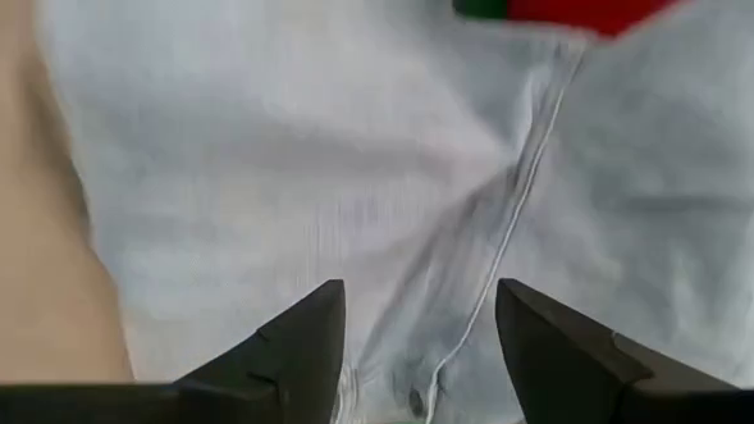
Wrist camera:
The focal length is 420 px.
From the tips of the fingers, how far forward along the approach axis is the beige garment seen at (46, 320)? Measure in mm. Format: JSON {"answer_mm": 62}
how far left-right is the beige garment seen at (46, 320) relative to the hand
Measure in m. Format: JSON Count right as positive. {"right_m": -0.16}
